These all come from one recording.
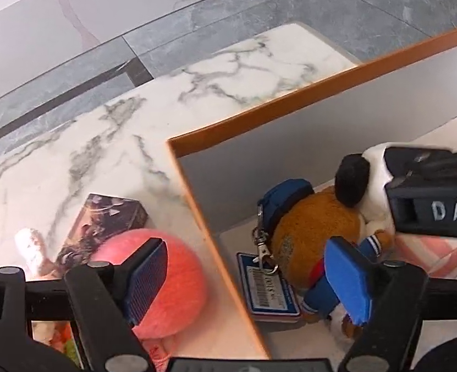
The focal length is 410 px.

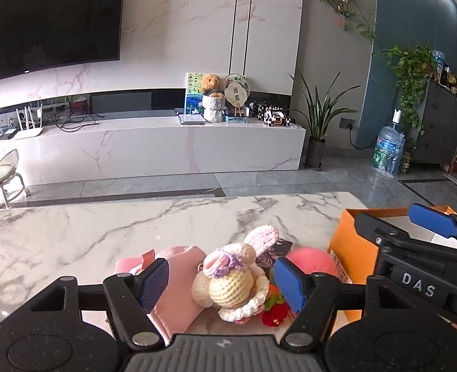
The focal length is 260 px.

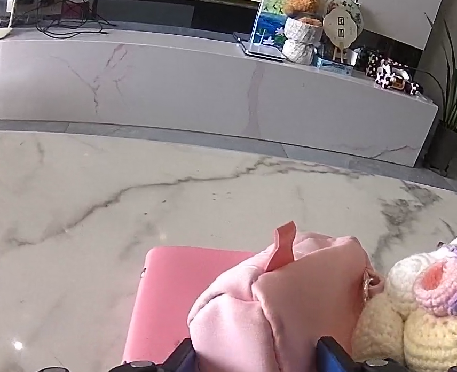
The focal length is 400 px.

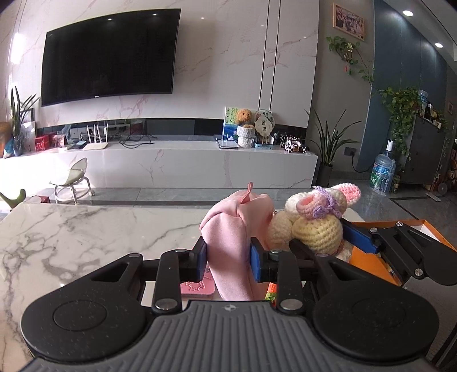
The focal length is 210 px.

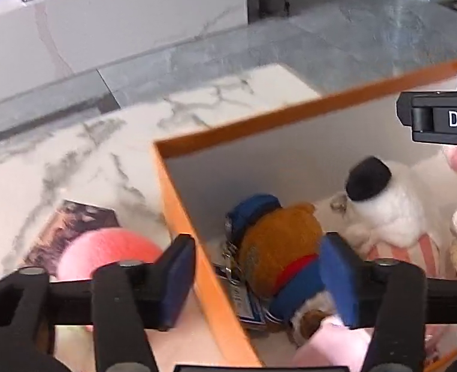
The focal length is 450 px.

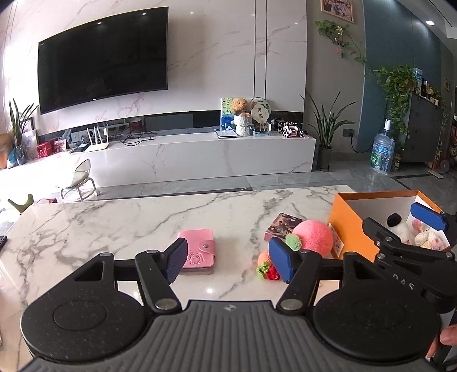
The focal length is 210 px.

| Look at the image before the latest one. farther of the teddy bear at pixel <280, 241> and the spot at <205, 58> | the spot at <205, 58> |
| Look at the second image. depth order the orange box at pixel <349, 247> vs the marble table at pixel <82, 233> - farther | the marble table |
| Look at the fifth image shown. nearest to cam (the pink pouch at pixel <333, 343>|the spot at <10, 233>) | the pink pouch at pixel <333, 343> |
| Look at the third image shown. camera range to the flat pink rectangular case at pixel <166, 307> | 0.196 metres |
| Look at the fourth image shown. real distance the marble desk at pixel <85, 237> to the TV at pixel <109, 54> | 1.442 metres |
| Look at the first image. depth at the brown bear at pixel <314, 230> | 0.256 metres |
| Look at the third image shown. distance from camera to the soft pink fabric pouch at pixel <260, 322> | 0.116 metres |
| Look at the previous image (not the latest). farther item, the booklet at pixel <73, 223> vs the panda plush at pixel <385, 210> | the booklet |
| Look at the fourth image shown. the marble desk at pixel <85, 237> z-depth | 0.399 metres |
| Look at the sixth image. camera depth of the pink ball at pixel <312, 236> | 0.342 metres |
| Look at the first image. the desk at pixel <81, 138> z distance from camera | 0.446 metres |
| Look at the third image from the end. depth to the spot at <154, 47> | 1.194 metres |
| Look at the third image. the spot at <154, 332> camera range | 0.181 metres |
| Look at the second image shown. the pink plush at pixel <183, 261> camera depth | 0.282 metres |
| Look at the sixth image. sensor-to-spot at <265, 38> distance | 1.414 metres |
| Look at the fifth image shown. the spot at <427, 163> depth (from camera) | 0.419 metres |
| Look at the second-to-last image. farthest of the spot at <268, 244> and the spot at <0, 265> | the spot at <0, 265> |
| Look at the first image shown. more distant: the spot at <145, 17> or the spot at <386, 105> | the spot at <145, 17> |
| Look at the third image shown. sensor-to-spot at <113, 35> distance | 1.326 metres |
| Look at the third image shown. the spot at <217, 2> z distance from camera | 1.458 metres |
